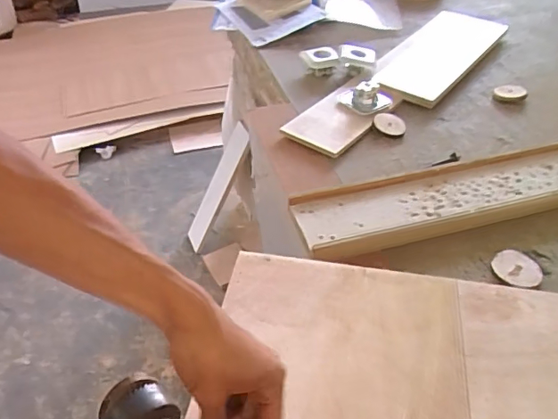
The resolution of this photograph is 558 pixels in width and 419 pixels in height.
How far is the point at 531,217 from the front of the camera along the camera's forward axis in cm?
71.9

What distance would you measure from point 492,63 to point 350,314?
2.340ft

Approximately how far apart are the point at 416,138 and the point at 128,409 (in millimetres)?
625

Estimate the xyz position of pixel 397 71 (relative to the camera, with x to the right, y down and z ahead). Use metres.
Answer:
(0.231, -0.270, 0.997)

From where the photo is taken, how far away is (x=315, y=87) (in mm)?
1049

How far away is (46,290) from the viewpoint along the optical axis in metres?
1.663

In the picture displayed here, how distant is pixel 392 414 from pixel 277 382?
14.7cm

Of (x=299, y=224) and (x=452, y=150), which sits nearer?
(x=299, y=224)

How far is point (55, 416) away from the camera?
1.345 meters

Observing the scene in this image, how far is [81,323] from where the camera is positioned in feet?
5.064

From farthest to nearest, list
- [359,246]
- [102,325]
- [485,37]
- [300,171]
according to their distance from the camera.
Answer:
[102,325]
[485,37]
[300,171]
[359,246]

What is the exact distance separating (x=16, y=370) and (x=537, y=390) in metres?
1.381

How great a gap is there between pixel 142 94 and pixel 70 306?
44.30 inches

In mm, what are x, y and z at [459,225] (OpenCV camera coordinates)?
(247, 21, 709)

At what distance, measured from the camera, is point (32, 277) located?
5.608 ft

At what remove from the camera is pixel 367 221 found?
711mm

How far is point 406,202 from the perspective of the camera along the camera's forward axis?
28.73 inches

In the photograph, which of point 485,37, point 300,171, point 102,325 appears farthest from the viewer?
point 102,325

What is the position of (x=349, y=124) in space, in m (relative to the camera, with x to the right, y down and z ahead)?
(0.122, -0.147, 0.882)

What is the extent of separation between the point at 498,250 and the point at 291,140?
369 mm

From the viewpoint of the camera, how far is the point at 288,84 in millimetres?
1043

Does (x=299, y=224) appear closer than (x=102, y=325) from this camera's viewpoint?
Yes
